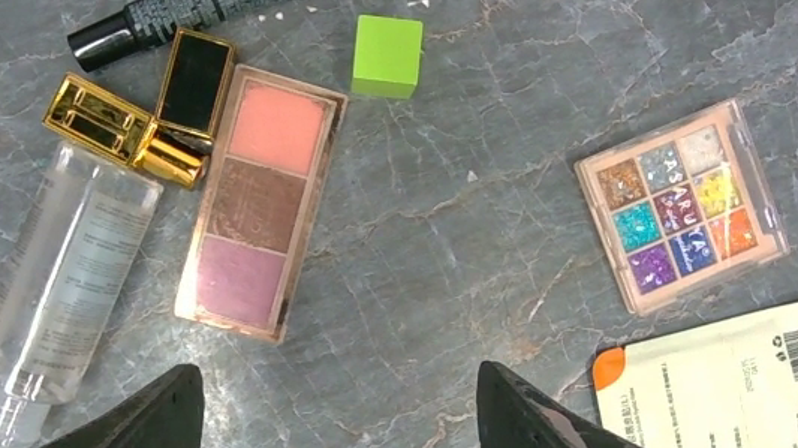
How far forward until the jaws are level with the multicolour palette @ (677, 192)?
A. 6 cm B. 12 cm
B
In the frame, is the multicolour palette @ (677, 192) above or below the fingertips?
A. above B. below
A
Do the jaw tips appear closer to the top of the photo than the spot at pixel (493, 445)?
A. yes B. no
A
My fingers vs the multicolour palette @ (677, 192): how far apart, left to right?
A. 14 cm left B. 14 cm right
B
